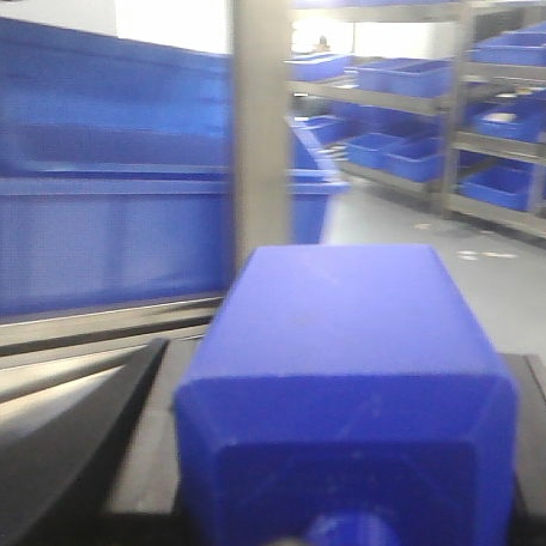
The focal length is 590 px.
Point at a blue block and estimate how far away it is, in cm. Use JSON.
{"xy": [347, 400], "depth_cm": 7.3}
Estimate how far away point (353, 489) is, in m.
0.072
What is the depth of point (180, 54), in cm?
100.4
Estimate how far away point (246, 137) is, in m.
0.659
